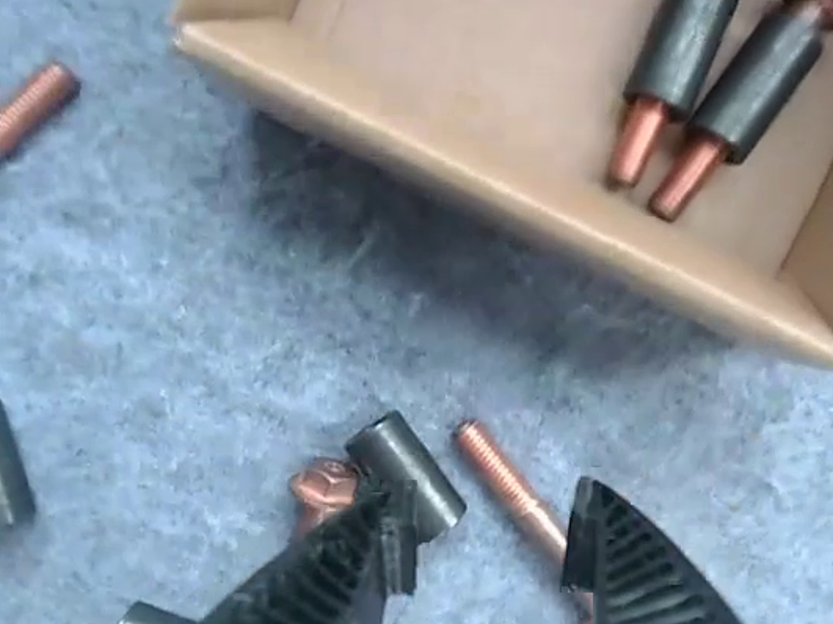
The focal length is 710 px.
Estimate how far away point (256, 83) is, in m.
0.139
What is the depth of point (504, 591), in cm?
20.6
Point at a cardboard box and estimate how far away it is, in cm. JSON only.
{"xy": [483, 93], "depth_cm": 18.9}
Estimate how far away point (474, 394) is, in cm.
19.9
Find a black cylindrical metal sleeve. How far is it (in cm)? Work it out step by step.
Pixel: (691, 22)
Opposite edges: (650, 30), (713, 57)
Apparent span = sqrt((713 - 650)^2 + (57 - 30)^2) = 69 px
Actual span ≈ 1.7 cm
Distance from the camera = focal length * actual span / apparent span = 710 * 1.7 / 69 = 17.5 cm
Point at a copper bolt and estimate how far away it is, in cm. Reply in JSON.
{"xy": [44, 93], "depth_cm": 18.3}
